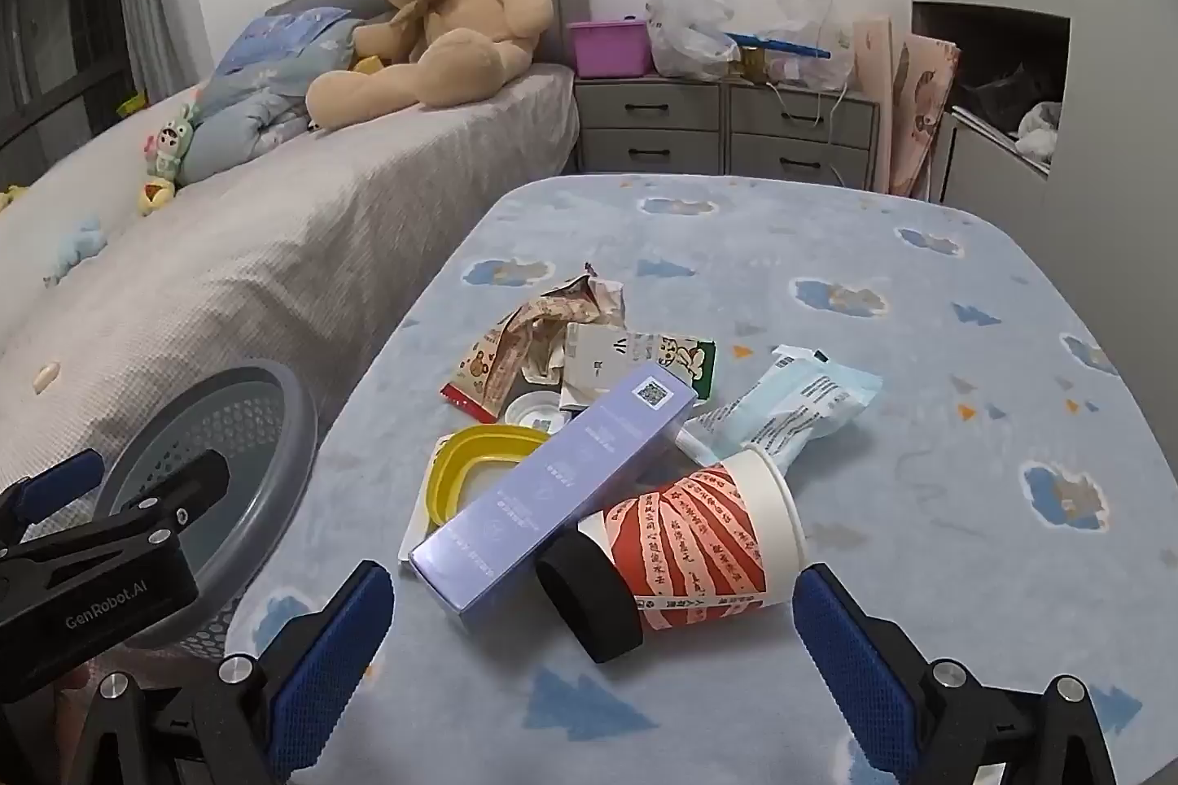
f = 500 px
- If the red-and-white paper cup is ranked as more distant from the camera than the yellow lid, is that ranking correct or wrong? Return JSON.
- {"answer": "wrong"}
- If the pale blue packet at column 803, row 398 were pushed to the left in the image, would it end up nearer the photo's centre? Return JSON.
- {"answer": "yes"}
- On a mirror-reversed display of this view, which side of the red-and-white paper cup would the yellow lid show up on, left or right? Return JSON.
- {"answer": "right"}
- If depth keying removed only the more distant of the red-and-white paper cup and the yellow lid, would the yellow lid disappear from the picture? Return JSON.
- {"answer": "yes"}
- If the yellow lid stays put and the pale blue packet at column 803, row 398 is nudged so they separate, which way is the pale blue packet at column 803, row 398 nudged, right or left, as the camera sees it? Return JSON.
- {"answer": "right"}
